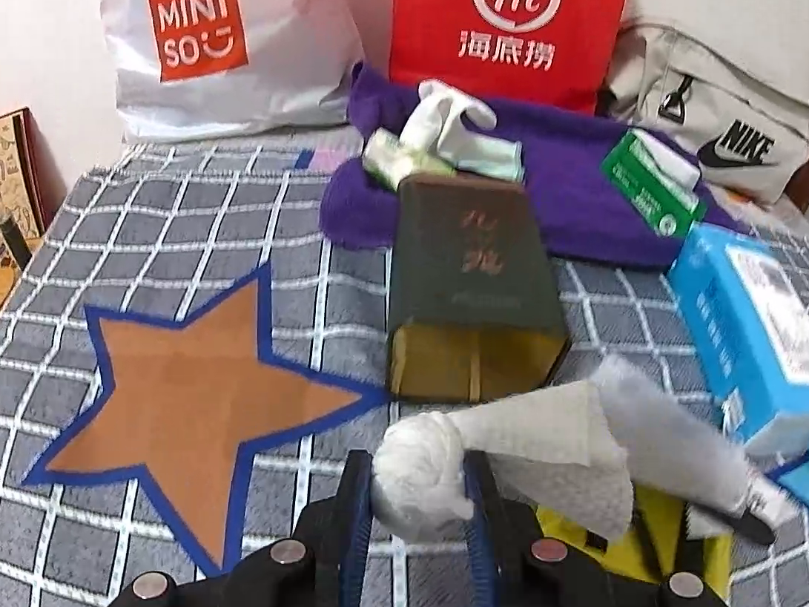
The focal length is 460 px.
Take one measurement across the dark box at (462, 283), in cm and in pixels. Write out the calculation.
Actual size ≈ 7.9 cm
Endpoints: (389, 283), (557, 285)
Size in pixels = √((557 - 389)² + (285 - 283)²) = 168 px
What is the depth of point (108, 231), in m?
0.283
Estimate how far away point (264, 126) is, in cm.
36.9
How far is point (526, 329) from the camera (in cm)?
18.8
